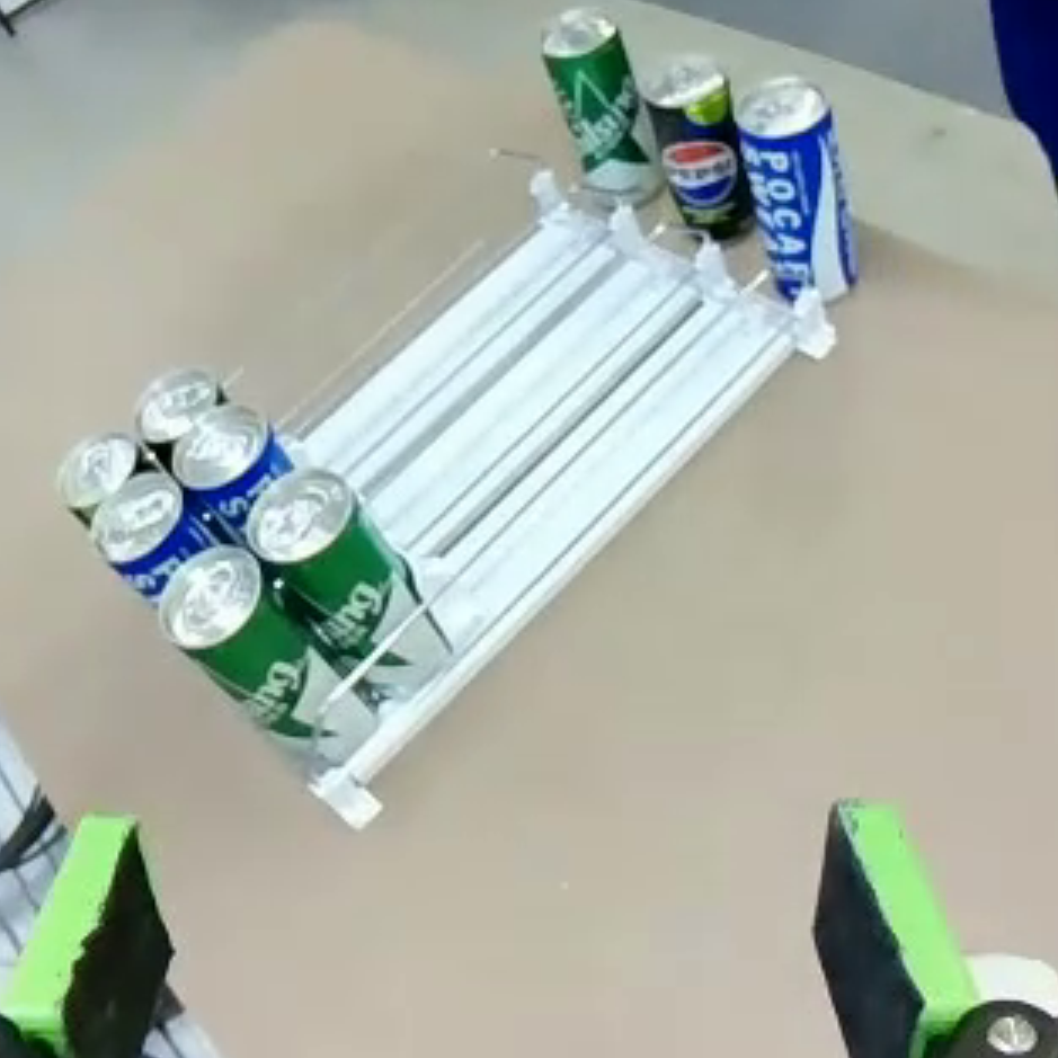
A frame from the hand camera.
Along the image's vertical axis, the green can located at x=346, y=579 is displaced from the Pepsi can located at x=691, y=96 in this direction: down.
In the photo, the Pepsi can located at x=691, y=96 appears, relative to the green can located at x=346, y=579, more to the right.
